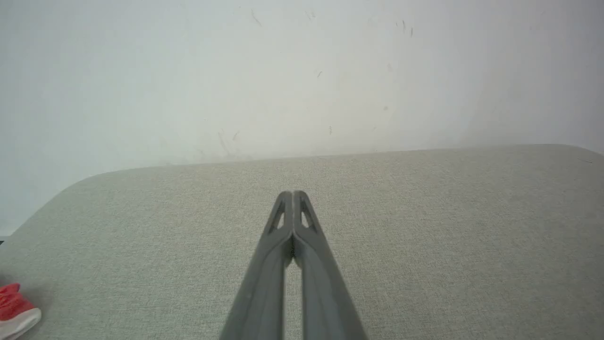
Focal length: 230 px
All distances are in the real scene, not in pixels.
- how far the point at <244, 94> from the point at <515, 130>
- 686 millimeters
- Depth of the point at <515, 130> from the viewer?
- 587 millimeters
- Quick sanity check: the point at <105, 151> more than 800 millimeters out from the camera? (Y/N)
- N
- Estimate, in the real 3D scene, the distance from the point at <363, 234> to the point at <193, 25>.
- 463 millimeters
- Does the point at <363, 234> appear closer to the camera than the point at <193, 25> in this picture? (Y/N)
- Y
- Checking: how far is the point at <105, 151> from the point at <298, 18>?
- 552 millimeters
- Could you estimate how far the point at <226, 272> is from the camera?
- 232 millimeters
